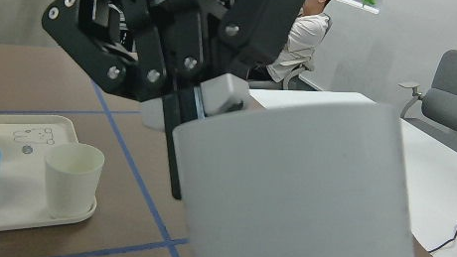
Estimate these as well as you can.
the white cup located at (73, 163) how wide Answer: 7 cm
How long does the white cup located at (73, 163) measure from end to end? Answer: 10 cm
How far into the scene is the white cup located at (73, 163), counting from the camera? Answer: 64 cm
